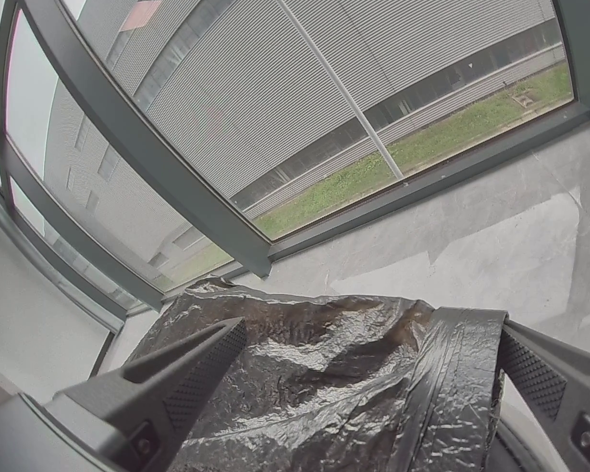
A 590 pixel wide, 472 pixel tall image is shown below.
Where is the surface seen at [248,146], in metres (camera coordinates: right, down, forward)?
(-0.160, -0.285, 0.796)

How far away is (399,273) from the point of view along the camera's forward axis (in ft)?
2.13

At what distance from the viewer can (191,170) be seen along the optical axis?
2.887 ft

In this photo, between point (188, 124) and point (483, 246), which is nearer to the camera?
point (483, 246)

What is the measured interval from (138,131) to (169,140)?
123mm

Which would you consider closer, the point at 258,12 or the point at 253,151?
the point at 258,12

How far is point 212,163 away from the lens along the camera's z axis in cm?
87.6

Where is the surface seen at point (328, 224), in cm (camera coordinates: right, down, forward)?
(12.2, -3.9, 91.7)

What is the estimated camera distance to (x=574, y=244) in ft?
1.06

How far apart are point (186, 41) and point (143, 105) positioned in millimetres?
295

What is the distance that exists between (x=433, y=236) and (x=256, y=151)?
0.61 meters

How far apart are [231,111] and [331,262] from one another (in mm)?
593

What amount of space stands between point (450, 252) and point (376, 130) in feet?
1.34

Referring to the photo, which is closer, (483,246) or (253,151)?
(483,246)

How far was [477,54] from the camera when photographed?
1.387ft

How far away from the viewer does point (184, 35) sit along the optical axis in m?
0.58

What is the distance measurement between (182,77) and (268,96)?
289 millimetres

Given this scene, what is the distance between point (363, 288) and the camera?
709mm

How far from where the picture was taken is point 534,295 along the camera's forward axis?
14.02 inches

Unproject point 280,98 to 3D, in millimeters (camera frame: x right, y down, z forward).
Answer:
(-57, -389, 661)

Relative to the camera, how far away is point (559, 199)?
390 millimetres
